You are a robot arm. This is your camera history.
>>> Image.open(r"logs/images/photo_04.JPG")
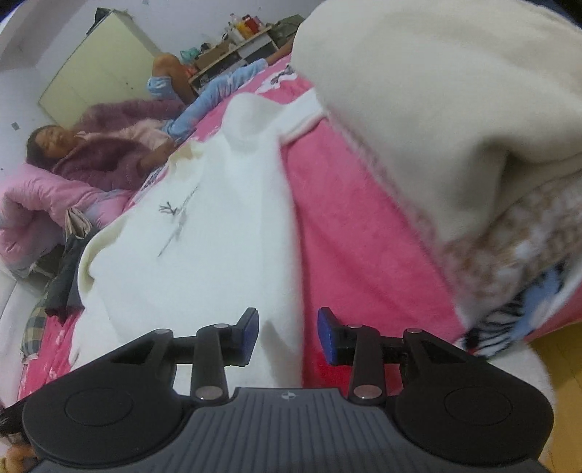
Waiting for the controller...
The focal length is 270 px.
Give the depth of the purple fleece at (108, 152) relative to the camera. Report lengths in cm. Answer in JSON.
{"estimate_cm": 87.7}
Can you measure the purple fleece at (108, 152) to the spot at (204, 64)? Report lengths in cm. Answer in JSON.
{"estimate_cm": 134.2}
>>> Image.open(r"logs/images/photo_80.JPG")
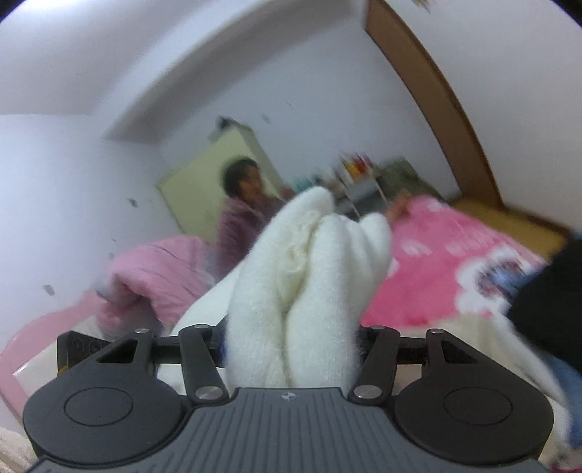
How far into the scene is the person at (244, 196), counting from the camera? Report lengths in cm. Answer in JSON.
{"estimate_cm": 132.0}
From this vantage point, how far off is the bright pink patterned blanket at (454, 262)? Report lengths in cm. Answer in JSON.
{"estimate_cm": 63.9}
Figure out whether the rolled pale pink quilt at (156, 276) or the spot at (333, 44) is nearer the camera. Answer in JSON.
{"estimate": "rolled pale pink quilt at (156, 276)"}
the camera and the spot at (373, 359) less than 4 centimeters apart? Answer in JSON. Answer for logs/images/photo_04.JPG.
{"estimate": false}
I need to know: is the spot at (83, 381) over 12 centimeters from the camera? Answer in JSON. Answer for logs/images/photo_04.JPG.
{"estimate": false}
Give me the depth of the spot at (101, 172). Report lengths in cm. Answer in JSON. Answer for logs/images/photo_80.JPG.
{"estimate_cm": 190.3}
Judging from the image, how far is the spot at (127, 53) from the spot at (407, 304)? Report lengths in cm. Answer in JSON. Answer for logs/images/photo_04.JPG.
{"estimate_cm": 243.3}
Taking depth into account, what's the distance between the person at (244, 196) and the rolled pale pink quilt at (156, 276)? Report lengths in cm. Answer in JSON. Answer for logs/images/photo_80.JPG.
{"estimate_cm": 57.0}
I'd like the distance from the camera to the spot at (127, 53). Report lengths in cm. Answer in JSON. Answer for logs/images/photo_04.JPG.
{"estimate_cm": 142.6}
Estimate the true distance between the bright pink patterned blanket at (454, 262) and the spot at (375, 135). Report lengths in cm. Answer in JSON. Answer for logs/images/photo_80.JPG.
{"estimate_cm": 205.8}
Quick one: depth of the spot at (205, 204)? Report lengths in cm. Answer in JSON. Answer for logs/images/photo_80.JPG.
{"estimate_cm": 249.3}
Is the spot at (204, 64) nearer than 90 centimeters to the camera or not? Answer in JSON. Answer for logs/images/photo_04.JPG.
{"estimate": false}
